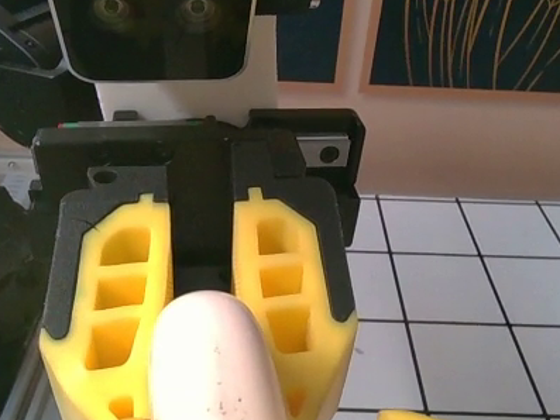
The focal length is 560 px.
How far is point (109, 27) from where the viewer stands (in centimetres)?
11.4

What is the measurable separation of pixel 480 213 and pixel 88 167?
24.06 inches

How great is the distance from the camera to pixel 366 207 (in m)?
0.687

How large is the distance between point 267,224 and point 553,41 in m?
0.657

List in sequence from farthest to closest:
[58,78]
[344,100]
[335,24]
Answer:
[344,100]
[335,24]
[58,78]

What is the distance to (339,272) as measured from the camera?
0.127 meters

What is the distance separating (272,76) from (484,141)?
0.647 metres

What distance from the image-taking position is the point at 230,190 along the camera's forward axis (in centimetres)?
15.9

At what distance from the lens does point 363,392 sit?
1.557 feet

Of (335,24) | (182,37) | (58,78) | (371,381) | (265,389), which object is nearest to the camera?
(265,389)

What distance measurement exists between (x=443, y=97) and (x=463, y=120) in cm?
4.4

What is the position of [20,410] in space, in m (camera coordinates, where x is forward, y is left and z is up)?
(0.441, 0.215, -0.166)

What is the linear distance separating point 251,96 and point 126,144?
0.040 metres

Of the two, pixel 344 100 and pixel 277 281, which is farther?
pixel 344 100

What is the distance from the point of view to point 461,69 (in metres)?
0.691

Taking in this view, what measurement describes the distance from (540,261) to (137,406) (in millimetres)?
604

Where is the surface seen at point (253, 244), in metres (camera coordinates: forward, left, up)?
(0.130, 0.006, -0.008)

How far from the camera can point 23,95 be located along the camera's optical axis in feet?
0.769

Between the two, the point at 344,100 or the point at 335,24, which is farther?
the point at 344,100

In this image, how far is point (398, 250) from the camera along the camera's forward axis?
62.4 cm

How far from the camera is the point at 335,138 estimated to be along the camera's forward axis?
0.550 ft

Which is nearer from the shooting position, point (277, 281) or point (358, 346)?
point (277, 281)

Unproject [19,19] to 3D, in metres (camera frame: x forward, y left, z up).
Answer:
(0.232, 0.110, 0.080)
